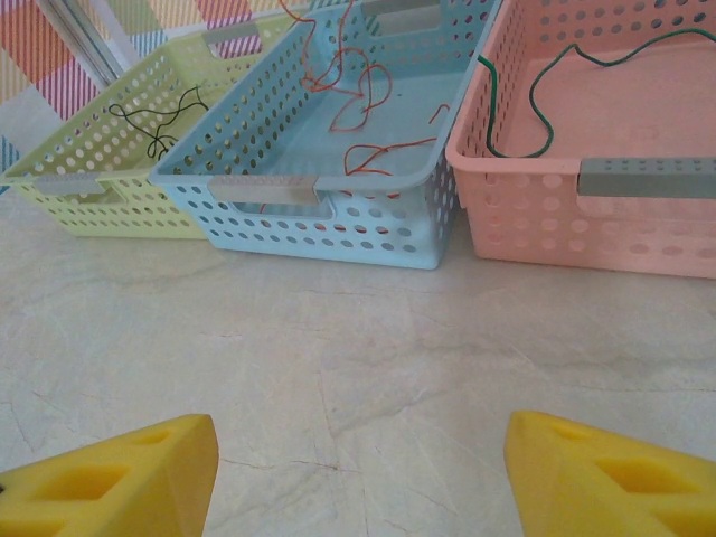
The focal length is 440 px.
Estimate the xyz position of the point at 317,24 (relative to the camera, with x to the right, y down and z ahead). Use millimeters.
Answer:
(-38, -263, 466)

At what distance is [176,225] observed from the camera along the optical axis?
377mm

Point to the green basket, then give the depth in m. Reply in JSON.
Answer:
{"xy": [101, 190], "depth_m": 0.346}

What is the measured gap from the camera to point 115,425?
27.9cm

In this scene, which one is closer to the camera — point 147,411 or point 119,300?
point 147,411

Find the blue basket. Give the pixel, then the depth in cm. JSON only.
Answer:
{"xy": [323, 223], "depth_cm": 28.4}

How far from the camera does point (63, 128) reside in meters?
0.451

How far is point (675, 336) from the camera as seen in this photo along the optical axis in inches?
8.56

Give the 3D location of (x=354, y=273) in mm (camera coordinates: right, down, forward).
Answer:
(1, 2, 309)

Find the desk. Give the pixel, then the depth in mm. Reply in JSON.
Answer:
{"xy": [337, 337], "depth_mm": 276}

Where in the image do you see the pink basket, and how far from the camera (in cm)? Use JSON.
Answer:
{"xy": [581, 234], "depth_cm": 23.4}

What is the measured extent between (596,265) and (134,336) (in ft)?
1.048

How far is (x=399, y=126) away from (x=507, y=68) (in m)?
0.108

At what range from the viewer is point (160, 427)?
0.274 ft

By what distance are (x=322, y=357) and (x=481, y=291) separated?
105 millimetres

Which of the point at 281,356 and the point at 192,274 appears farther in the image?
the point at 192,274

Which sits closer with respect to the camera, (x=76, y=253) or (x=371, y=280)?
(x=371, y=280)

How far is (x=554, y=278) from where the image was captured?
0.853 feet

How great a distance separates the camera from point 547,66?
0.392 meters

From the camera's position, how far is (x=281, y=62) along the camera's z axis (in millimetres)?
434

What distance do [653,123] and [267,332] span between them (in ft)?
1.039
